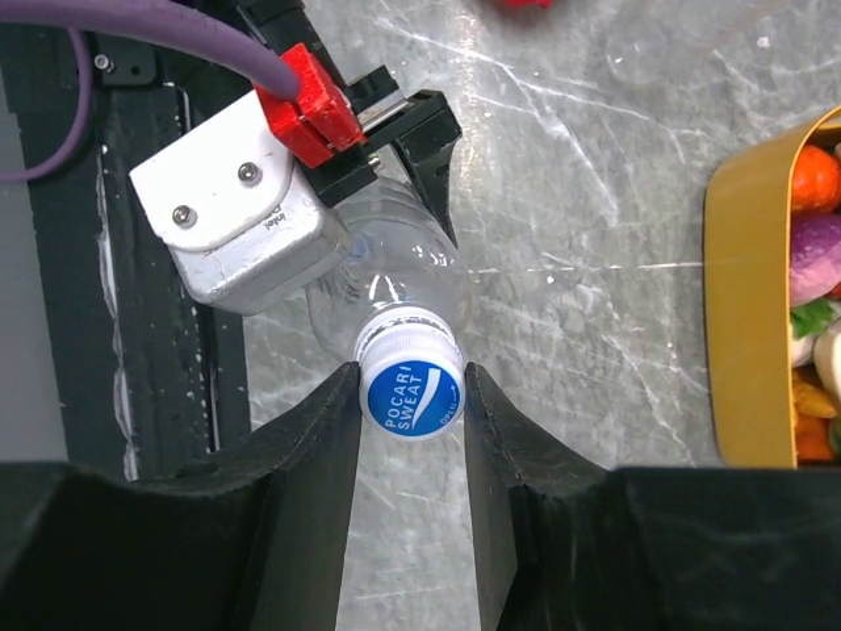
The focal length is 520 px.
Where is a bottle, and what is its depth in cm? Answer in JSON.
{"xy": [389, 309], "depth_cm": 15.4}
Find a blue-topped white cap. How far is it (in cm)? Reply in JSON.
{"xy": [410, 358], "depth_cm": 13.2}
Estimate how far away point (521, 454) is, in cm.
8.2
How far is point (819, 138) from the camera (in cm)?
36.7
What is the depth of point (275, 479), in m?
0.07
